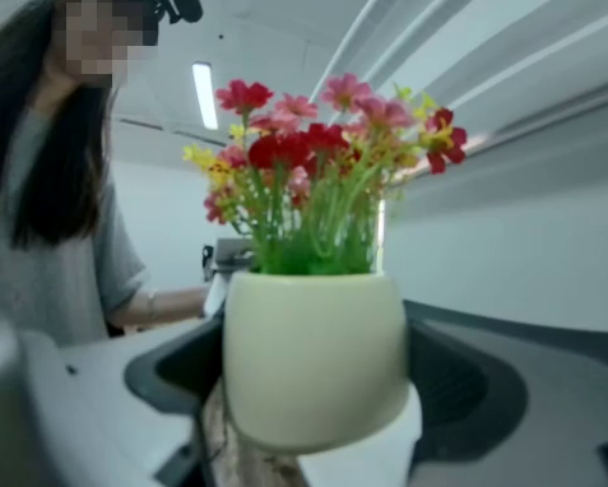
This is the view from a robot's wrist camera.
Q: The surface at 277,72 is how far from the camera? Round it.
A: The camera sees the surface at 277,72 at a depth of 1.8 m.
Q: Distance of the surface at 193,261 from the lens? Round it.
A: From where the picture was taken, the surface at 193,261 is about 3.3 m away.
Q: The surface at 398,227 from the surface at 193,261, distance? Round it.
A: The surface at 398,227 and the surface at 193,261 sit about 3.5 m from each other.
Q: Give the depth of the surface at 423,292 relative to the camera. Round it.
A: The surface at 423,292 is at a depth of 1.0 m.
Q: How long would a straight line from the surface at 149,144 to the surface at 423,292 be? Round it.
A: The real-world distance between the surface at 149,144 and the surface at 423,292 is approximately 5.1 m.
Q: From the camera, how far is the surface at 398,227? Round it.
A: The z-distance from the camera to the surface at 398,227 is 1.3 m.
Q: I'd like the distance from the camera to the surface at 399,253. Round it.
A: The estimated depth of the surface at 399,253 from the camera is 1.3 m.
